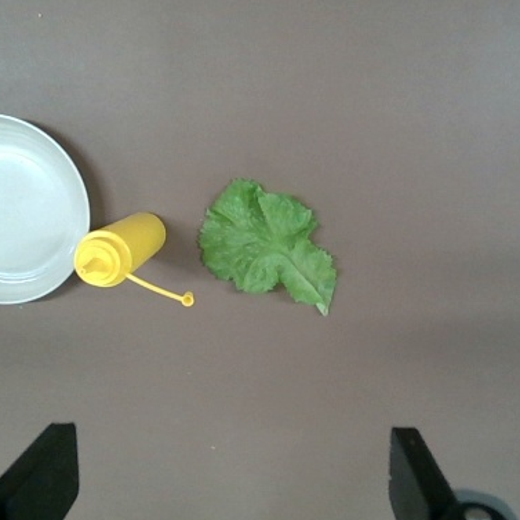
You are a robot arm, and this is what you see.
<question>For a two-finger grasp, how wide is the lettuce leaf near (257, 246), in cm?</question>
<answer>That'd be about 14 cm.</answer>
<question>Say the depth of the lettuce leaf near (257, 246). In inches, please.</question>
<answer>The lettuce leaf near (257, 246) sits about 22 in away.</answer>
